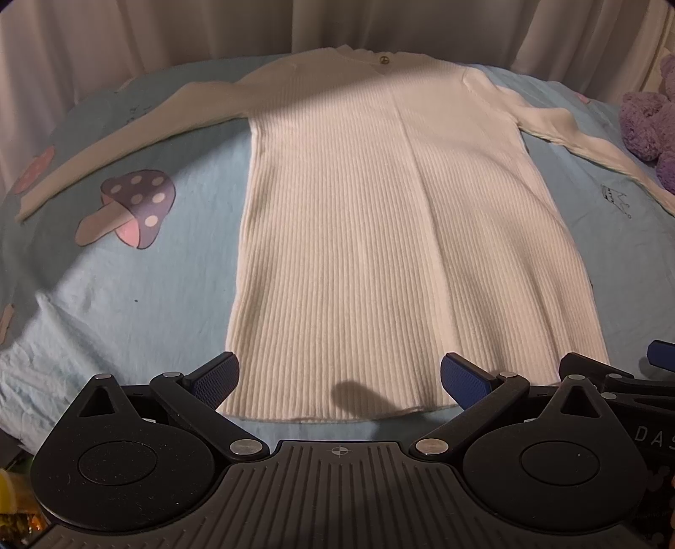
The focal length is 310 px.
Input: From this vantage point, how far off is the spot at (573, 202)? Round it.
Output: about 0.29 meters
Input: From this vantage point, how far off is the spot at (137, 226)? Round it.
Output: about 0.25 meters
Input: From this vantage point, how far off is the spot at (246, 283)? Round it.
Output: about 0.20 meters
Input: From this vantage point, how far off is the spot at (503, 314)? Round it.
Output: about 0.20 meters
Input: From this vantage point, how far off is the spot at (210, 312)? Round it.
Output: about 0.20 meters
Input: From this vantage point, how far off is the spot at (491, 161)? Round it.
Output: about 0.29 meters
